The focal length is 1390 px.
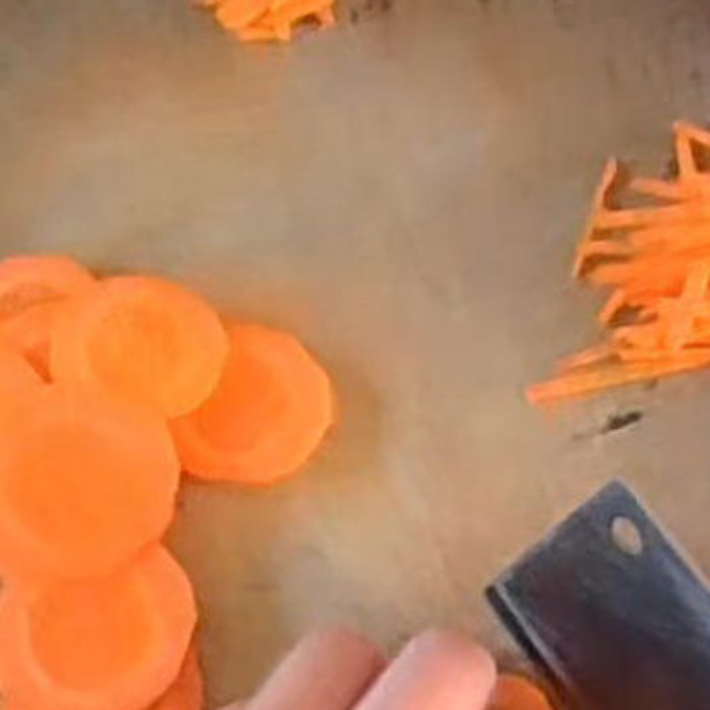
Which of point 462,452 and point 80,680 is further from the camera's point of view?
point 462,452

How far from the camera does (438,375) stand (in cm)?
37.0

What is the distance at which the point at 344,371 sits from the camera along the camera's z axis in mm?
370

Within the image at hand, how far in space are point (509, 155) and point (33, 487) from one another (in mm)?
156

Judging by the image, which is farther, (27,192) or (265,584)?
(27,192)

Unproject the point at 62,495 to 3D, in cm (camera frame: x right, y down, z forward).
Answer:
(-7.1, 3.4, 33.7)

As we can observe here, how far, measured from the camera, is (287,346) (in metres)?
0.361

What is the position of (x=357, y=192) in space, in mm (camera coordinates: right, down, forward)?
(1, -44, 387)

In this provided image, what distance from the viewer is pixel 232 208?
0.385 m

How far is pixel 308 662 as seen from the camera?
0.280m

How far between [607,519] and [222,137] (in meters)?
0.166

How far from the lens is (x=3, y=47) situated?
39.4 cm

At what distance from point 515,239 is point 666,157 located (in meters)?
0.046

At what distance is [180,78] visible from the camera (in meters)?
0.394

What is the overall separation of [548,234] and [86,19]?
0.462ft

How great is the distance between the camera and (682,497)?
0.354 metres

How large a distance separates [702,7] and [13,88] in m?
0.191

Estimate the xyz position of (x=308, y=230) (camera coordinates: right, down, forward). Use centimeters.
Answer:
(-1.3, -3.3, 38.3)

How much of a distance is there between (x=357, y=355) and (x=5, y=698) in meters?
0.126

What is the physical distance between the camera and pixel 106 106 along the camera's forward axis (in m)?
0.391
